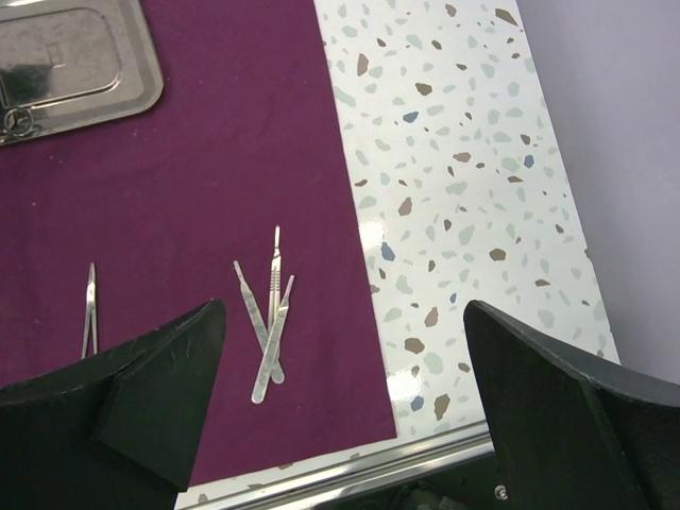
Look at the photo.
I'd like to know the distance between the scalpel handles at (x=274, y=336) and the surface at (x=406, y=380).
Around 139 millimetres.

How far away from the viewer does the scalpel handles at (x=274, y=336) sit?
403 millimetres.

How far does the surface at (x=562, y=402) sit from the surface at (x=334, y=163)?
That's roughly 384 millimetres.

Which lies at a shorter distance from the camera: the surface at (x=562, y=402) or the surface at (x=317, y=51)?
The surface at (x=562, y=402) is in front.

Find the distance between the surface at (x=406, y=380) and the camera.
Roughly 421 millimetres.

